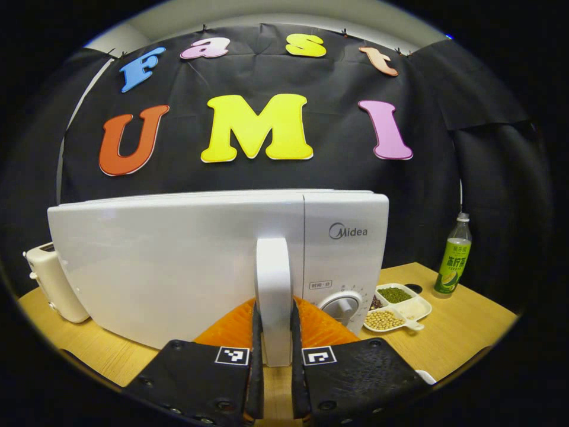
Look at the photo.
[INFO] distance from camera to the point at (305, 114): 53.8 cm.
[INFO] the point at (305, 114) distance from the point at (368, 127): 22.3 cm.
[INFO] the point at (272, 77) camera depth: 51.3 cm.
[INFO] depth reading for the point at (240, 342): 7.5 cm.
